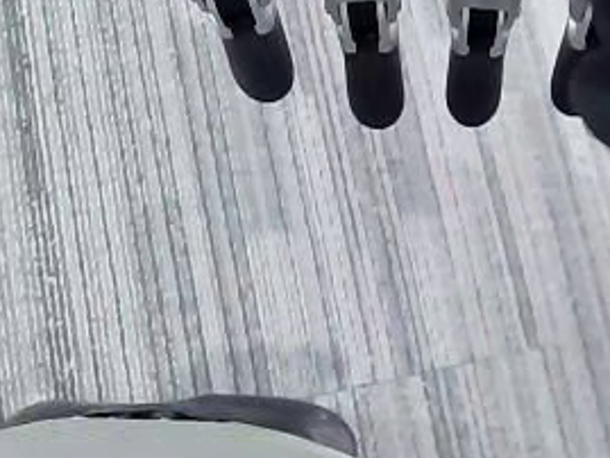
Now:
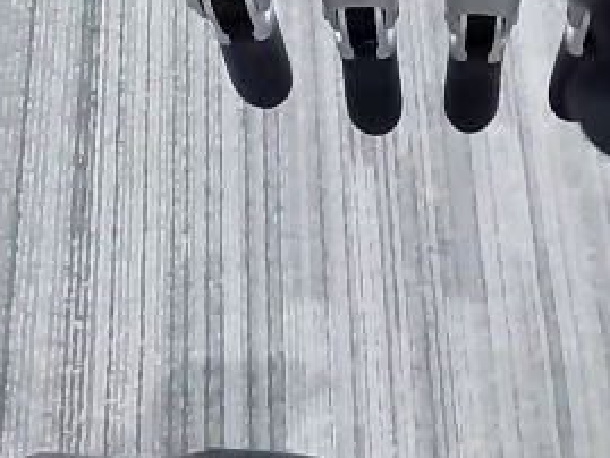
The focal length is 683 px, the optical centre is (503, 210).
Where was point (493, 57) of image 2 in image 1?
on the gripper
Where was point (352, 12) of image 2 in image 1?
on the gripper
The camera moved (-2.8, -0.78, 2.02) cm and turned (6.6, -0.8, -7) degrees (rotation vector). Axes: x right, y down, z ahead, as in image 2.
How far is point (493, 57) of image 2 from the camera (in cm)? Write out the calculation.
In image 1: it moves with the camera, so can't triangulate
Depth ≈ 17.0 cm
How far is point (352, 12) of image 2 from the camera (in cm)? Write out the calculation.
In image 1: it moves with the camera, so can't triangulate
Depth ≈ 15.6 cm
